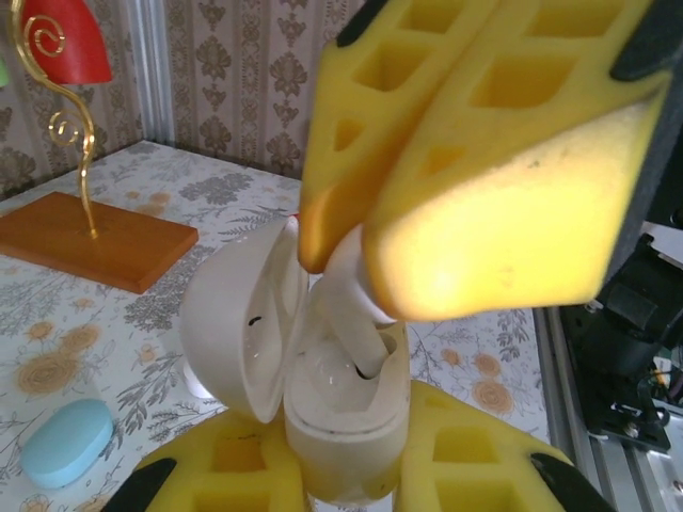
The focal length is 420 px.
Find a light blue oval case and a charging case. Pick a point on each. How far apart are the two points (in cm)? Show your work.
Light blue oval case: pixel (65, 447), depth ≈ 27.9 cm
Charging case: pixel (264, 351), depth ≈ 6.8 cm
Offset across the image ≈ 21.0 cm
Depth offset = 27.9 - 6.8 = 21.1 cm
Distance = √(offset across the image² + depth offset²) = √(21.0² + 21.1²) = 29.8 cm
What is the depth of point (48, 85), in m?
0.393
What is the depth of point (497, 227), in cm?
5.1
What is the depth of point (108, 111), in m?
0.703
